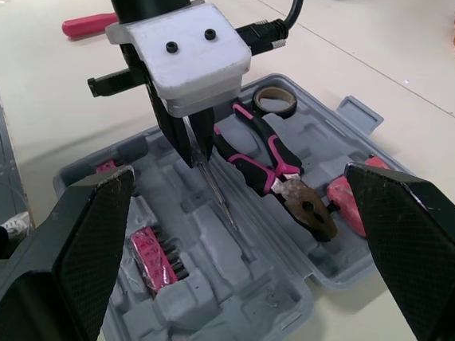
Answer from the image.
**Question:** Please provide the camera-relative position of the tape roll as an (x, y, z) triple in inches, using the convention x right, y down, z forward.
**Answer:** (2.5, -2.2, 12.6)

